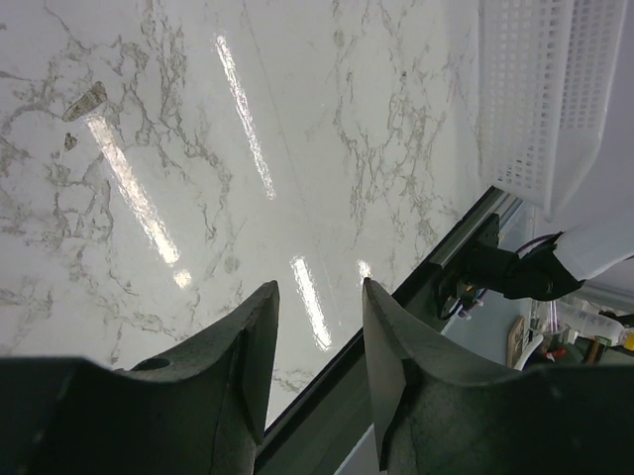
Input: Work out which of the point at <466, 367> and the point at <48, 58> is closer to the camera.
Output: the point at <466, 367>
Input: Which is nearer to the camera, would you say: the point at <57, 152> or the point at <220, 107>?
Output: the point at <57, 152>
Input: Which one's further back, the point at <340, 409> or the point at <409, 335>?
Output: the point at <340, 409>
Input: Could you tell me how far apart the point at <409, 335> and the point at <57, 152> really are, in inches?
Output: approximately 7.5 inches
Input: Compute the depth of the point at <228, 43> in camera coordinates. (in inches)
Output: approximately 9.4 inches
